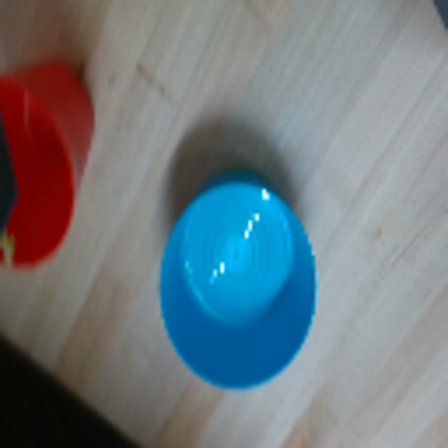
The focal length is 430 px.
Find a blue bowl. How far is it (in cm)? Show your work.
Pixel: (239, 285)
Edges: (162, 280), (313, 280)
Size in the image = 313 − 162 = 151 px
Physical size ≈ 11.9 cm
Depth = focal length × physical size ÷ size in the image = 430 × 11.9 ÷ 151 = 33.9 cm
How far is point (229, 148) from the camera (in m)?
0.34
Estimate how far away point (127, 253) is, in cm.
37.6
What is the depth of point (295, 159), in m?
0.34
